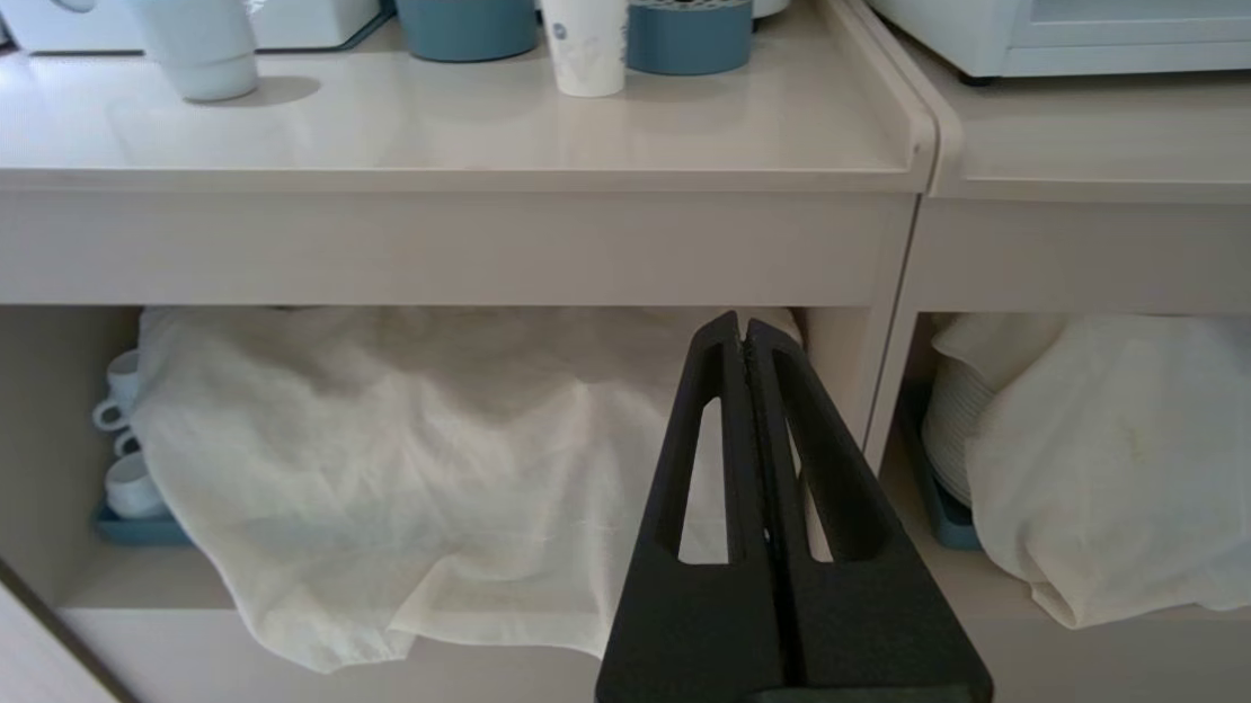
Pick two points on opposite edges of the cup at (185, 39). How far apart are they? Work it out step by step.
Real size ≈ 7.3 cm
Endpoints: (146, 53), (247, 18)
Size in the image = sqrt((247 - 146)^2 + (53 - 18)^2) = 107 px
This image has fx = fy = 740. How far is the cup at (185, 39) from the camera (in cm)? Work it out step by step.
Distance from the camera = focal length * real size / size in the image = 740 * 7.3 / 107 = 50.5 cm
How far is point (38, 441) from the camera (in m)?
0.750
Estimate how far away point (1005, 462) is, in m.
0.736
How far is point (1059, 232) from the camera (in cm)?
47.6
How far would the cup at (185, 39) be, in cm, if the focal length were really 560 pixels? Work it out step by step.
Distance from the camera = focal length * real size / size in the image = 560 * 7.3 / 107 = 38.2 cm
